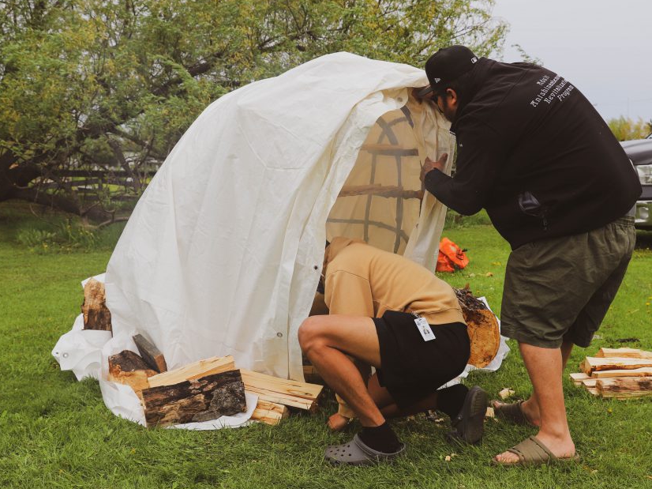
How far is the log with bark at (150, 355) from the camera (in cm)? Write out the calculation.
Edge pixels: (135, 334), (165, 372)
True size ~ 29.0 cm
Size in the image = sqrt((165 - 135)**2 + (372 - 334)**2) = 48 px
Focal length ~ 640 px
Distance = focal length * true size / size in the image = 640 * 29.0 / 48 = 386.7 cm
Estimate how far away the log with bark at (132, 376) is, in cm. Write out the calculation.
Edge pixels: (107, 360), (148, 383)
True size ~ 27.3 cm
Size in the image = sqrt((148 - 107)**2 + (383 - 360)**2) = 47 px
Distance = focal length * true size / size in the image = 640 * 27.3 / 47 = 371.7 cm
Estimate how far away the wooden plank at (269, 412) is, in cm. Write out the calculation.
Edge pixels: (255, 408), (288, 416)
True size ~ 18.3 cm
Size in the image = sqrt((288 - 255)**2 + (416 - 408)**2) = 34 px
Distance = focal length * true size / size in the image = 640 * 18.3 / 34 = 344.5 cm
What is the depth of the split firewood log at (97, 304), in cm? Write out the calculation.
Edge pixels: (92, 276), (98, 330)
True size ~ 38.0 cm
Size in the image = sqrt((98 - 92)**2 + (330 - 276)**2) = 54 px
Distance = focal length * true size / size in the image = 640 * 38.0 / 54 = 450.4 cm
